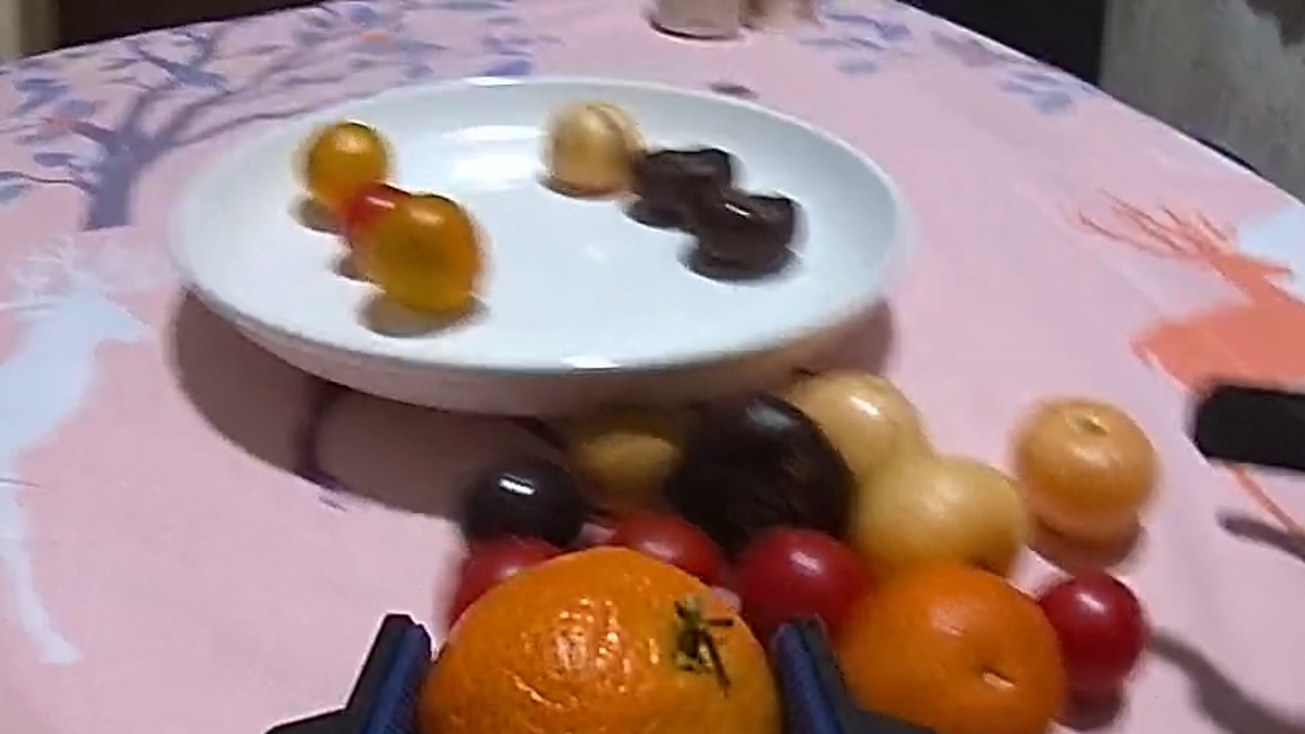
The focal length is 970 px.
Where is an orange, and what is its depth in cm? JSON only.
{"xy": [598, 705], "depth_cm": 10.1}
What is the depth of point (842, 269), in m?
0.32
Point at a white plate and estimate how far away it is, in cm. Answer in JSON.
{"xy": [590, 310], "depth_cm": 31.3}
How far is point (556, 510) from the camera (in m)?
0.22
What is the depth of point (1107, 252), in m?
0.39
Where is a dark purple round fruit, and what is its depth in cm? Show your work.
Position in the image: (520, 500)
Edges: (463, 500), (586, 504)
Size in the image = √((586 − 463)² + (504 − 500)²) = 123 px
Real size ≈ 2.8 cm
Depth = focal length × real size ÷ size in the image = 970 × 2.8 ÷ 123 = 22.1 cm
